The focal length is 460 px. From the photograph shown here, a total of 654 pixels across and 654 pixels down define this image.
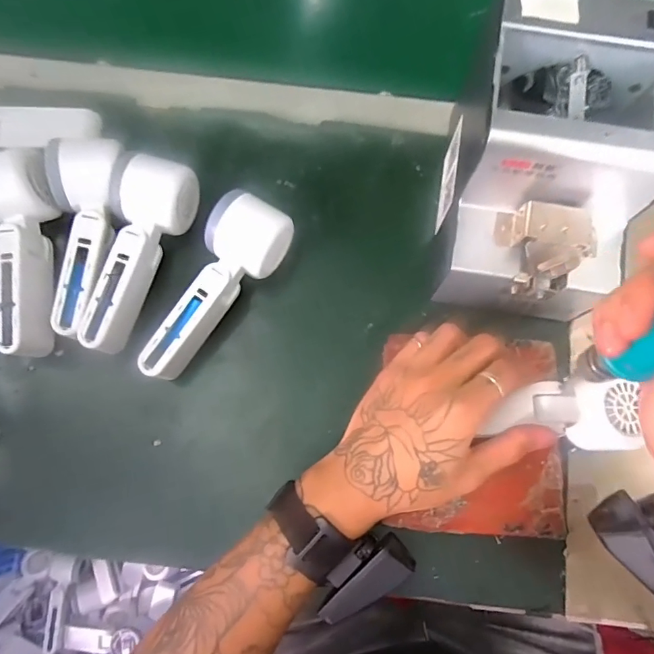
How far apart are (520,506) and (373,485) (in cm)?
11.8

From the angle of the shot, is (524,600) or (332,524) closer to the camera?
(332,524)

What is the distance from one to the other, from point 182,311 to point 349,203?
0.18 meters

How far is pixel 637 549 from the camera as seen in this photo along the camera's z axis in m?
0.24

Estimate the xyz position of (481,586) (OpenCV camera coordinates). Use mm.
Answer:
(119, 202, 340)

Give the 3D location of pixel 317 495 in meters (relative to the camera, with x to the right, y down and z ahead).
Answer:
(-0.006, 0.112, 0.296)

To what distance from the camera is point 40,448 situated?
370 mm

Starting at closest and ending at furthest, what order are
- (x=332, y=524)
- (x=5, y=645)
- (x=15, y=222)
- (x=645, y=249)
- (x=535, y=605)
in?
(x=645, y=249) → (x=332, y=524) → (x=535, y=605) → (x=15, y=222) → (x=5, y=645)

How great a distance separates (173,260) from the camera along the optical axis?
1.334 ft

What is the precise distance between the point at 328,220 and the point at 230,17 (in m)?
0.35

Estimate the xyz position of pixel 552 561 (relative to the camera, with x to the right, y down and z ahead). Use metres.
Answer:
(0.176, 0.183, 0.342)

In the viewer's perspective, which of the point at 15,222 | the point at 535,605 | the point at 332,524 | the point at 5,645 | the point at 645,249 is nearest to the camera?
the point at 645,249

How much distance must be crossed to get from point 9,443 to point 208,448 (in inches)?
5.96

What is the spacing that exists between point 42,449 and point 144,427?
0.08 m

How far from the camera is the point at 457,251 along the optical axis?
34.5 cm

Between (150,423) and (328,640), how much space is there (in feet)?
0.97

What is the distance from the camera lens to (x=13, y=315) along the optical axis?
357 millimetres

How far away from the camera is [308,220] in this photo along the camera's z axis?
420 millimetres

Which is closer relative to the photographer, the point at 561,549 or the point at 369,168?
the point at 561,549

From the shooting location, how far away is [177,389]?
1.313 ft

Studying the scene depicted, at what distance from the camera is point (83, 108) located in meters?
0.42

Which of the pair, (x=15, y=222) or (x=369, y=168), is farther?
(x=369, y=168)

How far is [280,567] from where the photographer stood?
280 mm
